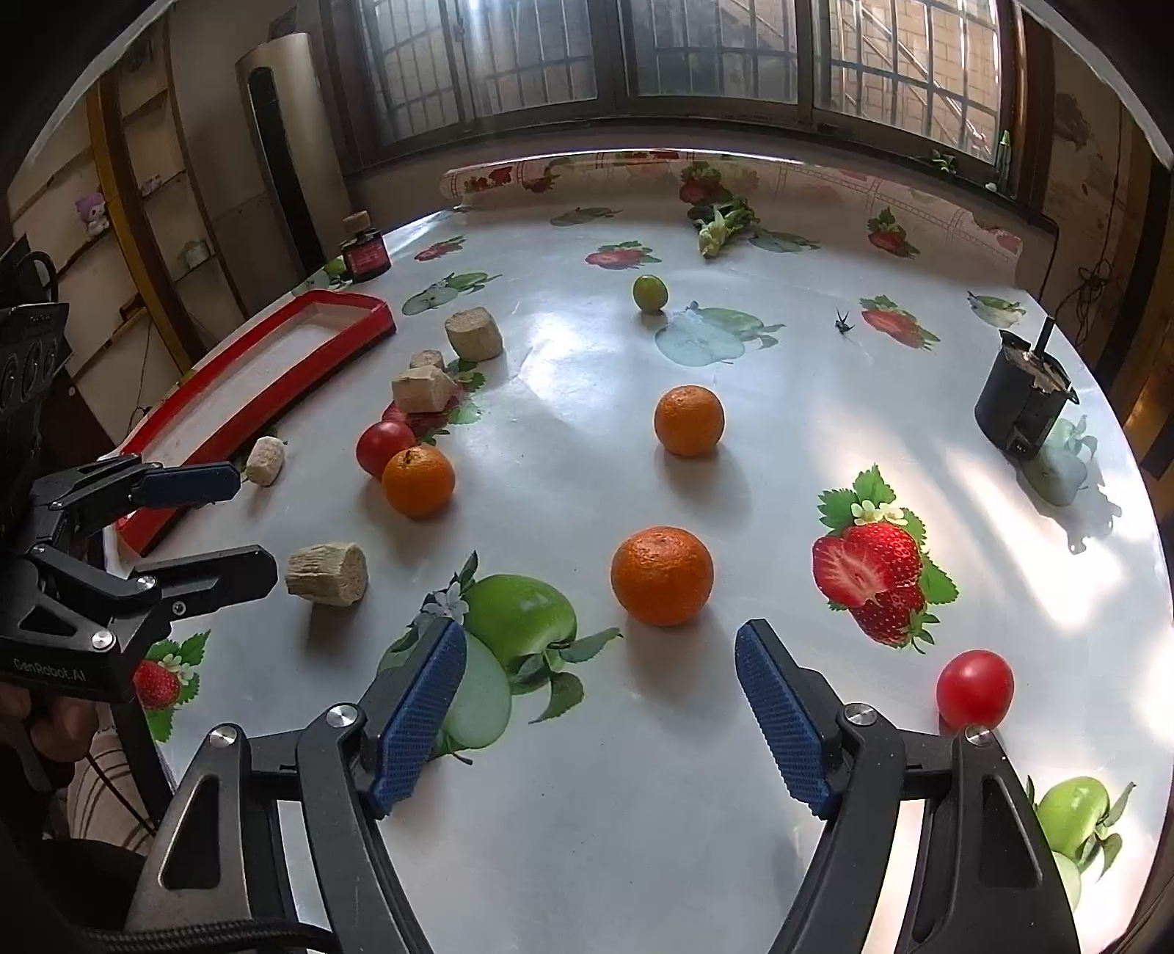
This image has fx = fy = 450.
* **the orange near (662, 571)/the green fruit near (515, 614) closer to camera:** the orange
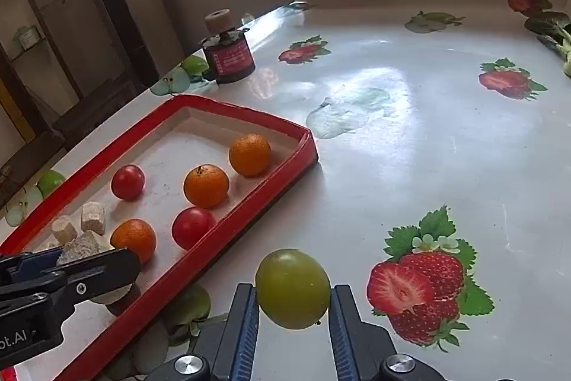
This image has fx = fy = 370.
* **the cork lid near (220, 21)/the green fruit near (292, 286) closer to camera:** the green fruit
